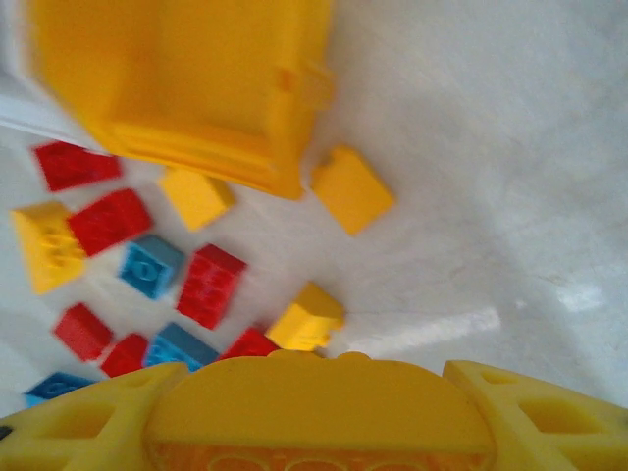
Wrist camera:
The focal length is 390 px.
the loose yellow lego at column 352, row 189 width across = 0.040 meters
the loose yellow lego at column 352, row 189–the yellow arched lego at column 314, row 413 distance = 0.152 meters
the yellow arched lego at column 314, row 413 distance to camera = 0.066 meters
